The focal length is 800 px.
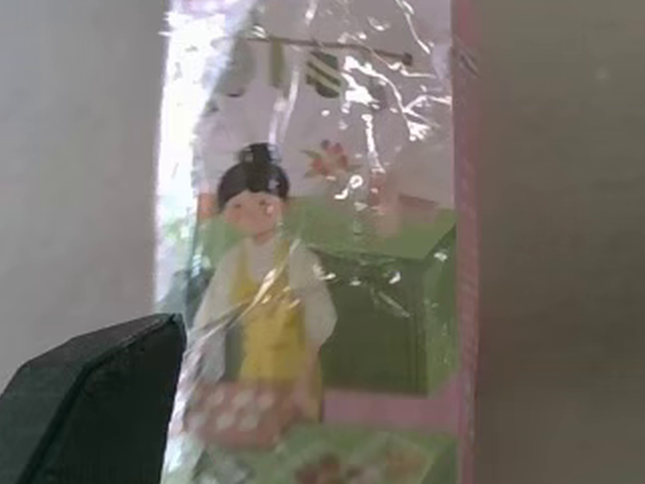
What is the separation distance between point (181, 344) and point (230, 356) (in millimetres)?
30

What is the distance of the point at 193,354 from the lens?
13.3cm

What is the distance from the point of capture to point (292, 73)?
0.476ft

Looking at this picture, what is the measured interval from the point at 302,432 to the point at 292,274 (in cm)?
2.7

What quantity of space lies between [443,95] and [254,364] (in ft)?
0.19

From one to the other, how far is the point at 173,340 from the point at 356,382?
0.04 metres

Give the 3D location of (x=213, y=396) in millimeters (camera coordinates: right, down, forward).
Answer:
(-18, 25, 130)

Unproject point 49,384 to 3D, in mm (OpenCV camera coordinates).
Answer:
(-25, 13, 75)

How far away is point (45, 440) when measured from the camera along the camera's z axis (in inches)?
2.66

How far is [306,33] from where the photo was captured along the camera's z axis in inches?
5.78

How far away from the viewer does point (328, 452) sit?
0.12 meters

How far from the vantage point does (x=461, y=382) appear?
0.13m

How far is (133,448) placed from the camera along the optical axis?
83mm

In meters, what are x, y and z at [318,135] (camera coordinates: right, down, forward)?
(0.000, -0.018, 0.142)

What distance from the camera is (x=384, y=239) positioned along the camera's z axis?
13.6 cm

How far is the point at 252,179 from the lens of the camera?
14.1cm
